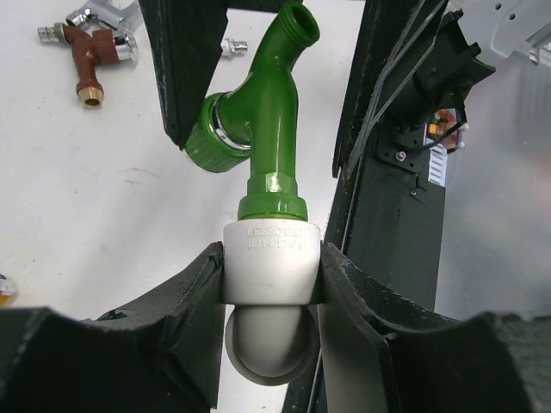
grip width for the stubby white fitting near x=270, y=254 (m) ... 0.031
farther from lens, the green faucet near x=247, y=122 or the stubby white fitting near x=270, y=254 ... green faucet
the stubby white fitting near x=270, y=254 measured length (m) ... 0.059
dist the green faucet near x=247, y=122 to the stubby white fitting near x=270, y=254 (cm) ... 6.3
